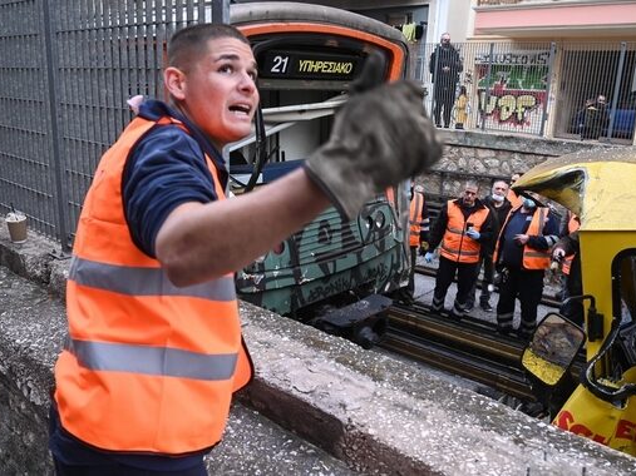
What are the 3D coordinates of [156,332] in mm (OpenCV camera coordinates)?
(-342, 200, 1268)

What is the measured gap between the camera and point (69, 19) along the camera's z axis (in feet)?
10.8

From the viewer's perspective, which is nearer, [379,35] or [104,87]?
[104,87]

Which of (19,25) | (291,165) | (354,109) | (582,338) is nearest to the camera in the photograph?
(354,109)

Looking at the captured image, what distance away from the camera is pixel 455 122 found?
1423 cm

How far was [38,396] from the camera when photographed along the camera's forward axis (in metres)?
2.66

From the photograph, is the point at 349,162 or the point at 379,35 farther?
the point at 379,35

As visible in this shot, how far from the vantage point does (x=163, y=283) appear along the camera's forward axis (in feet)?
4.09

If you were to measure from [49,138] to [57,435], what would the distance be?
8.53ft

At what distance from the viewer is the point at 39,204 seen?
4.01 meters

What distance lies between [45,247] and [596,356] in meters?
3.18

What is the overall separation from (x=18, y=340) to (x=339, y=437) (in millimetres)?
1701

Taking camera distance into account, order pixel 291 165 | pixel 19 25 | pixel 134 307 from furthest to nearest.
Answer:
1. pixel 291 165
2. pixel 19 25
3. pixel 134 307

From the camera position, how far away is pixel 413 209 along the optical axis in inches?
361

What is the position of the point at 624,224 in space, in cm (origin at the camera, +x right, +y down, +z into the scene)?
(124, -5, 253)

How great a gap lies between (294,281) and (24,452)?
2969 millimetres

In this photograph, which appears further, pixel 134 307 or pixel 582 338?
pixel 582 338

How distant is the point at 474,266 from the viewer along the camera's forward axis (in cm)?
790

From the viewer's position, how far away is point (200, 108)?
139cm

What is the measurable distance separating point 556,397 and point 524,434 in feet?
3.99

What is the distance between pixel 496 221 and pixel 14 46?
6.03 metres

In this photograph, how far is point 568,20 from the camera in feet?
50.6

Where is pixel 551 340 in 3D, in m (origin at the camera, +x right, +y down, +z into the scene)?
(1.17, 0.51, 3.11)
